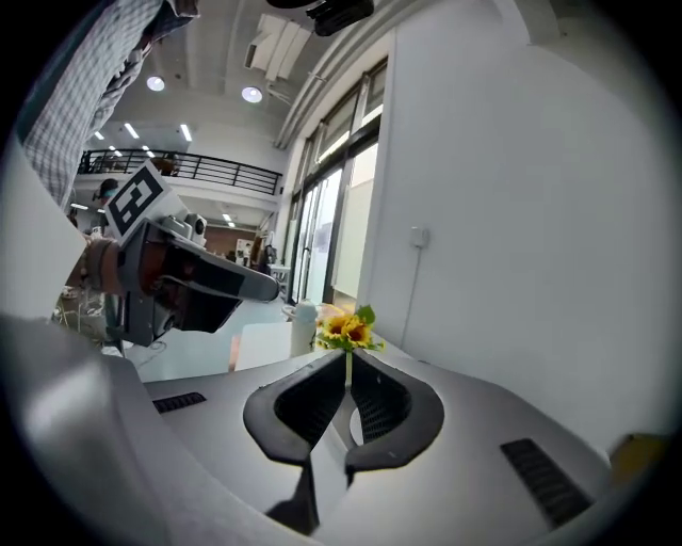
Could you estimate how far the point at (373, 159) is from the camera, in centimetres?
approximately 155.5 cm
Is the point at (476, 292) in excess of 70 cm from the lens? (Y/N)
N
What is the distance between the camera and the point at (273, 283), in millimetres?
approximately 133 mm
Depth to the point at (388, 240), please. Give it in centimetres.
approximately 85.0 cm
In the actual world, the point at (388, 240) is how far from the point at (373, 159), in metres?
approximately 1.281 m
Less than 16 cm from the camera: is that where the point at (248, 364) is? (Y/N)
N
